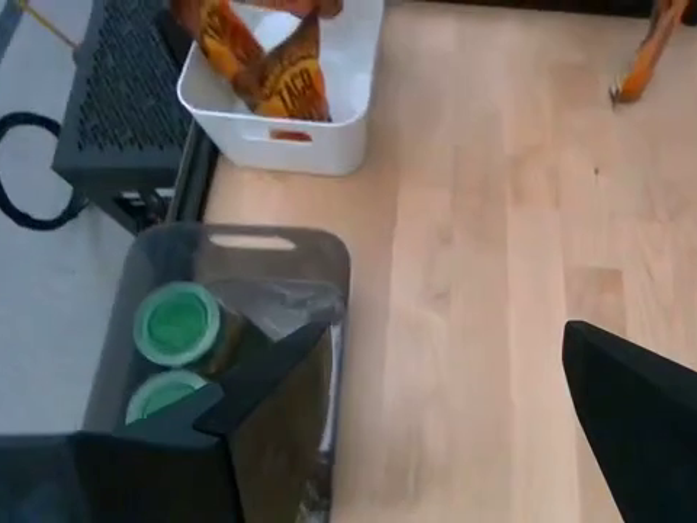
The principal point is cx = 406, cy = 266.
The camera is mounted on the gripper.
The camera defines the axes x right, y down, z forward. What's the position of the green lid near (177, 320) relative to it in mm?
[-119, 28, 244]
